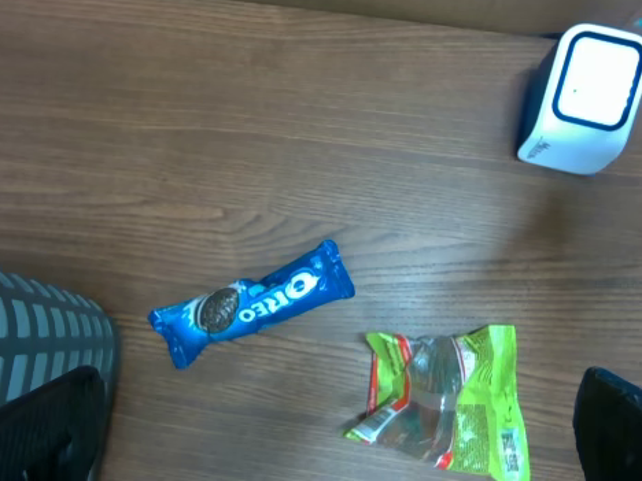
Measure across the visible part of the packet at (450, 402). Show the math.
True size ~ 14.1 cm
Edges: (369, 402), (516, 402)
Size in the image = 516 - 369 = 147 px
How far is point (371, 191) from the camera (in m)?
0.48
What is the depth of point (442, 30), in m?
0.52
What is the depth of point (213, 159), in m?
0.48
